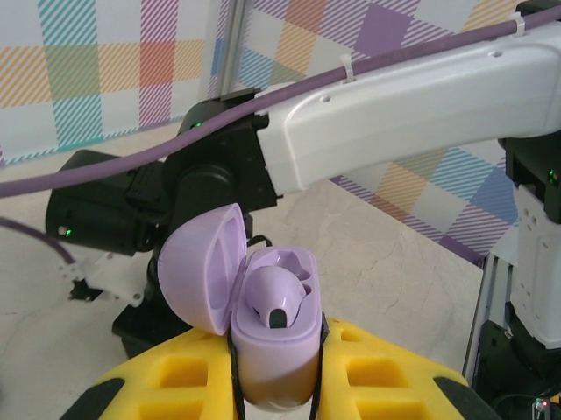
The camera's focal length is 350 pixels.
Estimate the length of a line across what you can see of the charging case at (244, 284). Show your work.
Physical size ~ 4.4 cm
Opposite edges: (191, 219), (317, 373)
Size in pixels = sqrt((317 - 191)**2 + (373 - 219)**2) = 199 px
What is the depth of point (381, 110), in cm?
19.3
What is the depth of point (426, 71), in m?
0.189
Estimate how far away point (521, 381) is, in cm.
41.2
